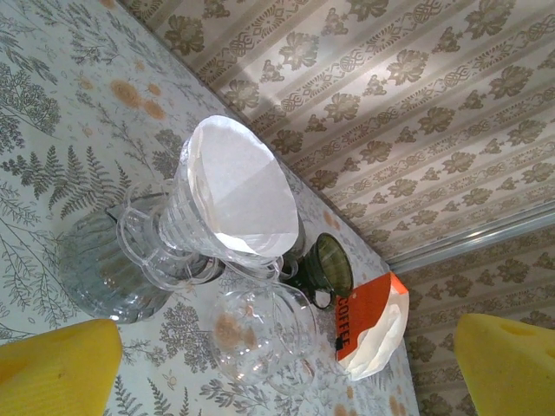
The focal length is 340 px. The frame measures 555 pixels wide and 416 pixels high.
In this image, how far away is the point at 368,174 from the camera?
79.5 cm

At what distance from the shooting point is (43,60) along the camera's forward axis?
0.356 m

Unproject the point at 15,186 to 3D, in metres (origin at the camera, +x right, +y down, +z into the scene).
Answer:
(-0.226, -0.019, 0.284)

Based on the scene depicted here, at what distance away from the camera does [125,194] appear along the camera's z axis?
37.0 centimetres

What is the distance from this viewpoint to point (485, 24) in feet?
1.785

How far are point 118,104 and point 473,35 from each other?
56.4cm

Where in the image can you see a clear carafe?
[100,277]

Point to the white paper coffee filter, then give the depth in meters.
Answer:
[234, 186], 0.280 meters

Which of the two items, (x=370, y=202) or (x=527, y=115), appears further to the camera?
(x=370, y=202)

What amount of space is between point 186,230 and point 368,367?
0.476 metres

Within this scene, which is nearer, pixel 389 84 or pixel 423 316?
pixel 389 84

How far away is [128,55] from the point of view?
466 millimetres

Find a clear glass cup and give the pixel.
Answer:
(260, 334)

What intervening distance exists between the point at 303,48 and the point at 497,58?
13.32 inches

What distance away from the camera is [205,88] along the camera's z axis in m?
0.592

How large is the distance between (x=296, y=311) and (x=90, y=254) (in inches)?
12.92

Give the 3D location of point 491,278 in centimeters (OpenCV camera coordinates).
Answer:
(54.6, 18.2, 86.7)

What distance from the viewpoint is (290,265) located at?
0.544m

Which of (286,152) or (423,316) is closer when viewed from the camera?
(286,152)

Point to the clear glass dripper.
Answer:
(178, 230)

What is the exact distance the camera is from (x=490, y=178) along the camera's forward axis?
31.31 inches
